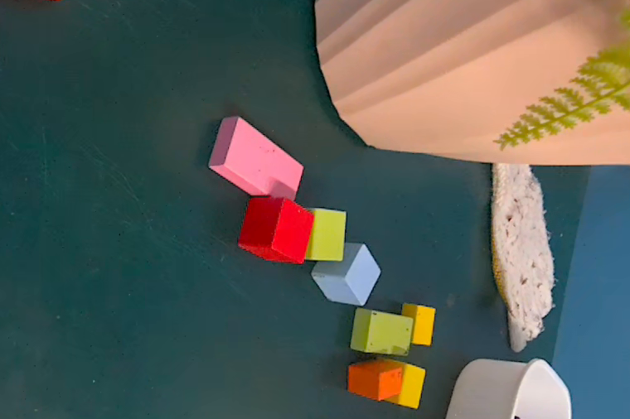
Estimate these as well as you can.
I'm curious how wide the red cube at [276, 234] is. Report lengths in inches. 1.6 in or so.
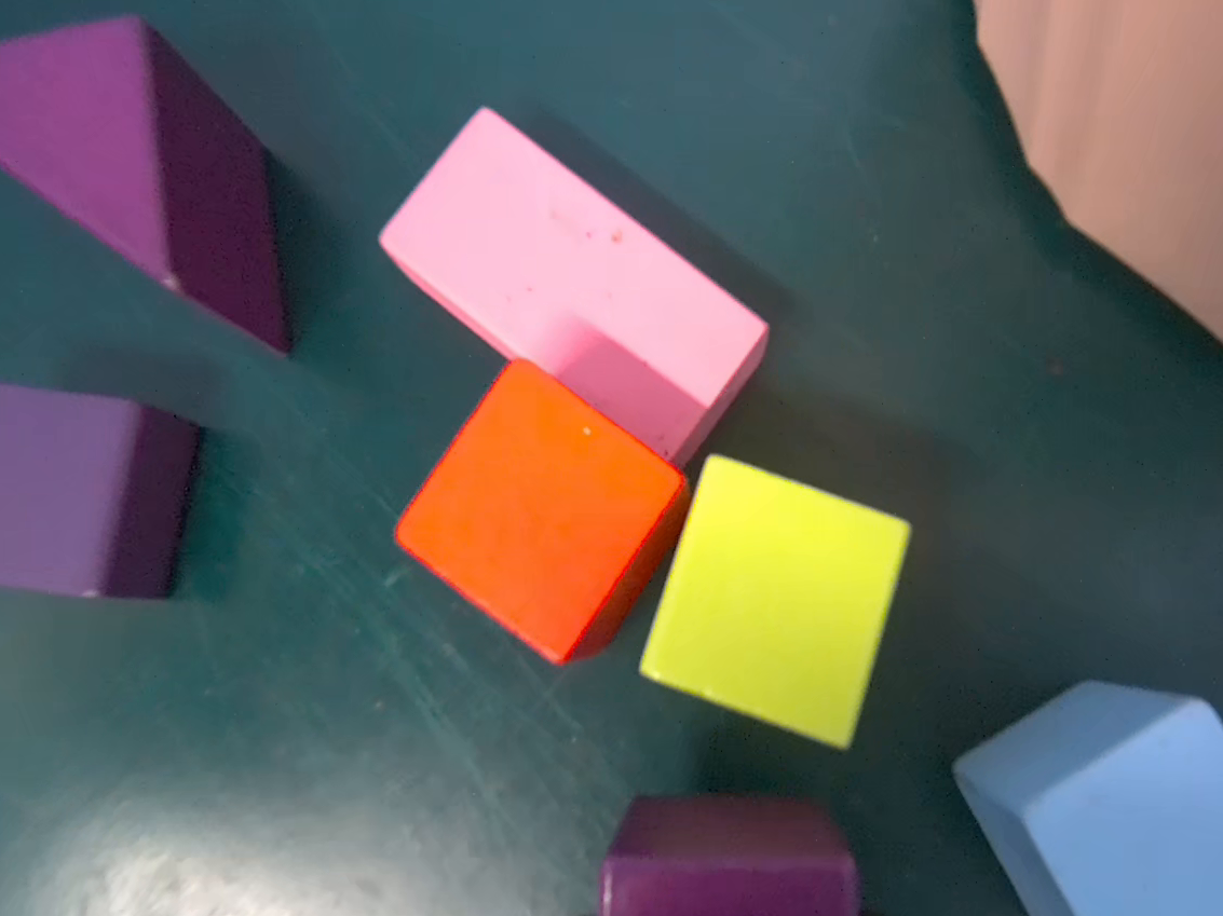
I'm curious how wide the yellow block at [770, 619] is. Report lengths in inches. 1.1 in or so.
